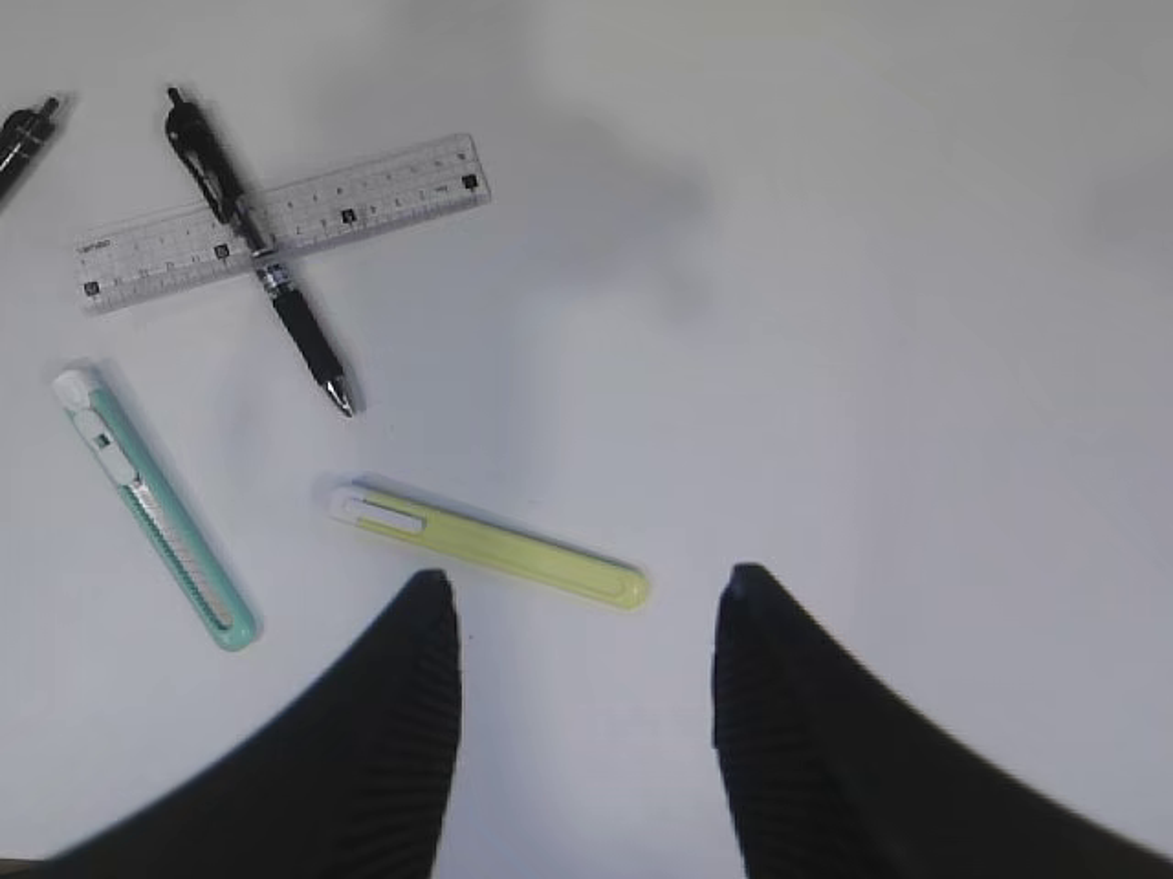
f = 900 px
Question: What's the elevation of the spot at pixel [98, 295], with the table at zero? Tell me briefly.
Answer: It's 0.019 m up.

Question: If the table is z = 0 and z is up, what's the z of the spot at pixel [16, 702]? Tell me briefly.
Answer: Its height is 0.000 m.

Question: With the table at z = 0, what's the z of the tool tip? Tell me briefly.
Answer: The drop is 0.240 m.

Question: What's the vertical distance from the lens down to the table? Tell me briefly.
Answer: The camera is at 0.361 m.

